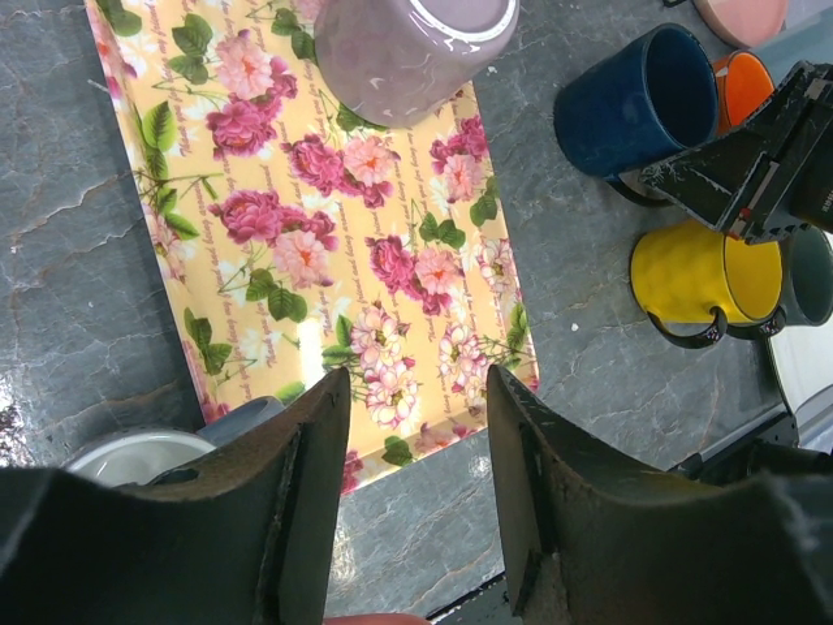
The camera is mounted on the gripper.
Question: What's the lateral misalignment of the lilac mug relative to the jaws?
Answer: left: 0.008 m

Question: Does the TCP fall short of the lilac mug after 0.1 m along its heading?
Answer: yes

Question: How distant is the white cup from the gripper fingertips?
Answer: ~0.103 m

